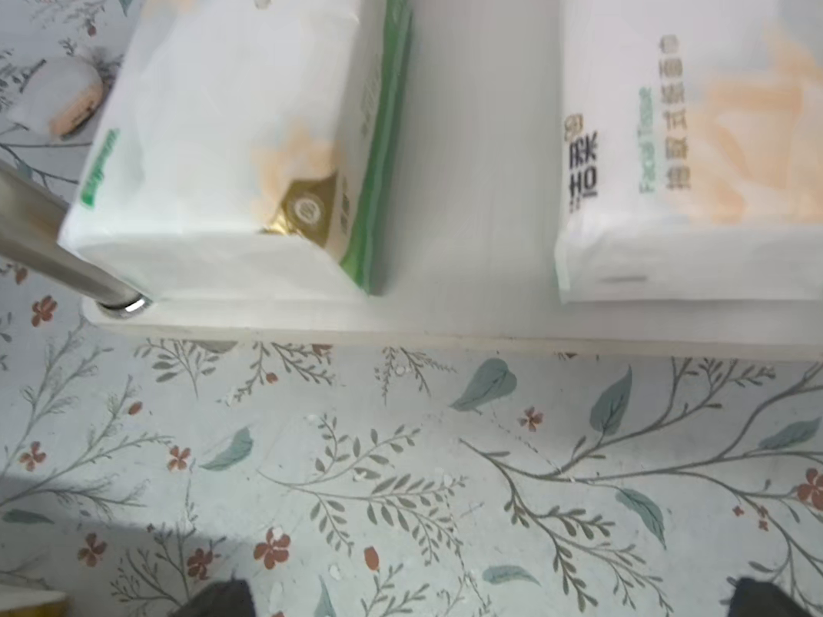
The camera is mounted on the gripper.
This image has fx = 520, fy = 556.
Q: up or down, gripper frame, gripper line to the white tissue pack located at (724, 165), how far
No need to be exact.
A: 0.06 meters up
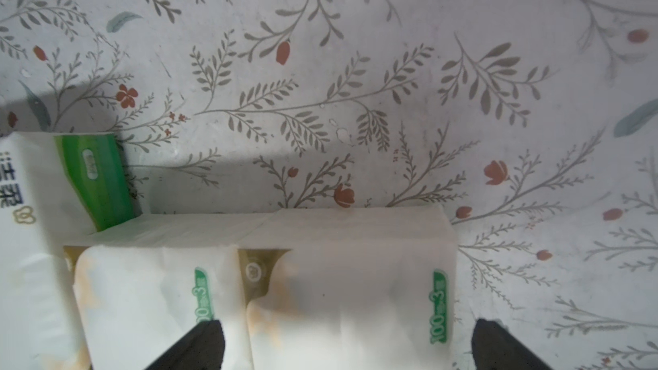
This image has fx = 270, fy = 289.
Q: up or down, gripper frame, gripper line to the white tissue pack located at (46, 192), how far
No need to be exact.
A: 0.03 meters up
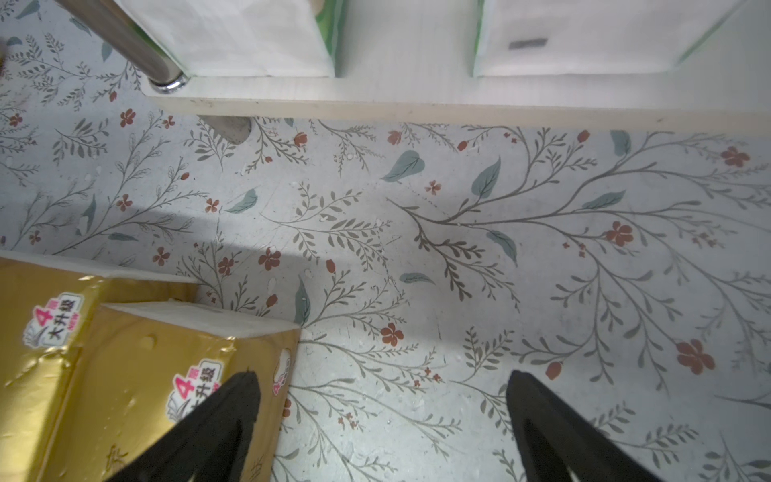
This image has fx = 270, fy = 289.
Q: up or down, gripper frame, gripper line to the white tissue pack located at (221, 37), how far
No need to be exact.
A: 0.11 meters up
